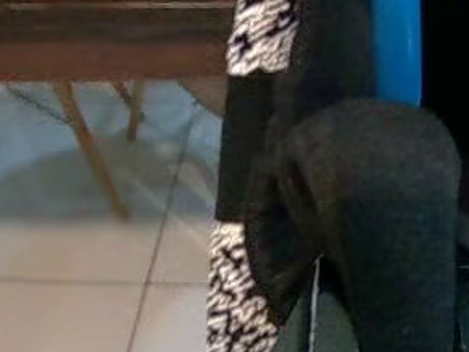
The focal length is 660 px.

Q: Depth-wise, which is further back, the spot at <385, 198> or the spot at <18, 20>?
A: the spot at <18, 20>
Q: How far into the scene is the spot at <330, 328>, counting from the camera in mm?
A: 77 mm
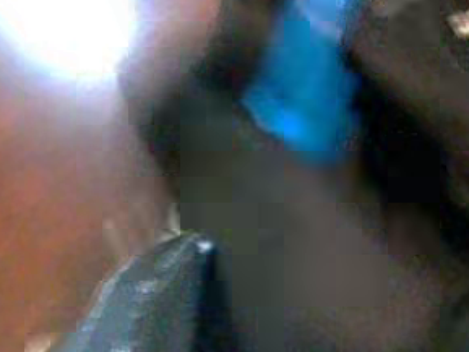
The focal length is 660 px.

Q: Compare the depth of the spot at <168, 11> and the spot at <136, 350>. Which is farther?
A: the spot at <168, 11>
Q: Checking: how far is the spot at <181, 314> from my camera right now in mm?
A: 94 mm
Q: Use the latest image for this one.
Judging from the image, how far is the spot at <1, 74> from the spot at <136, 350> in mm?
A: 402 mm
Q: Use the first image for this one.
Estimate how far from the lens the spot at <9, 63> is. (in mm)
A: 542 mm
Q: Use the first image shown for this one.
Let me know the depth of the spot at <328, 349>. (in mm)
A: 74 mm
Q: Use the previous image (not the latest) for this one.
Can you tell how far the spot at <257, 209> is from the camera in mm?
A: 118 mm
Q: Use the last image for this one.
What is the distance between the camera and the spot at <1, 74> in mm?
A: 448 mm
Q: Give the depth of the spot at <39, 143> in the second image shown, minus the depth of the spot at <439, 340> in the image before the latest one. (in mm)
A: 335 mm
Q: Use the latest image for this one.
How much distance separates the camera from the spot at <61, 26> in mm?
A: 463 mm
